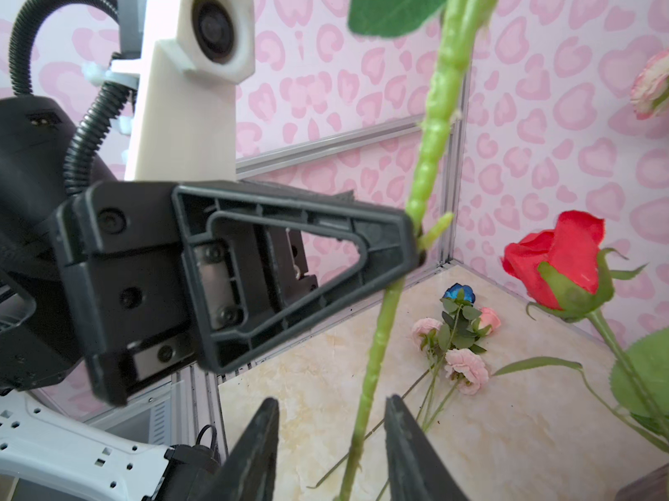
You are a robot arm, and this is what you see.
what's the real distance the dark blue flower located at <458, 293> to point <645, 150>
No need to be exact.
Approximately 38 cm
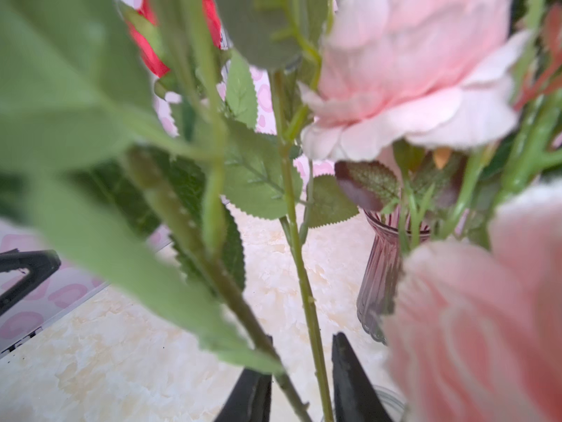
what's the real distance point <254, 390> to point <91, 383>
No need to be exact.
Approximately 47 cm
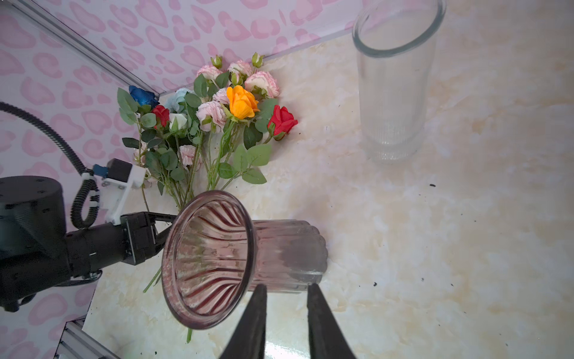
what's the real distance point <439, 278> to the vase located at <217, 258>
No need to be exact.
Approximately 27 cm
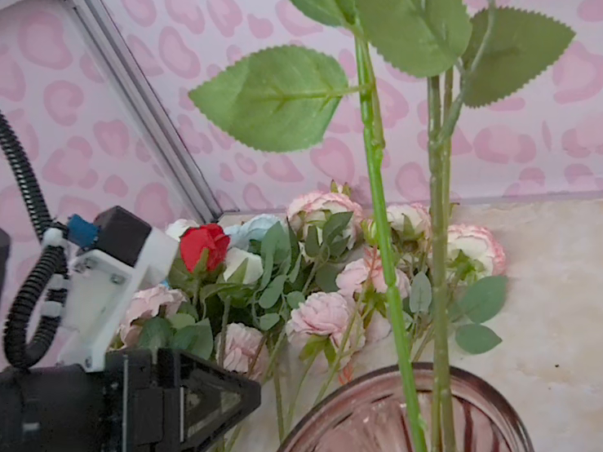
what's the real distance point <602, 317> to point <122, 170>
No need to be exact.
Approximately 72 cm
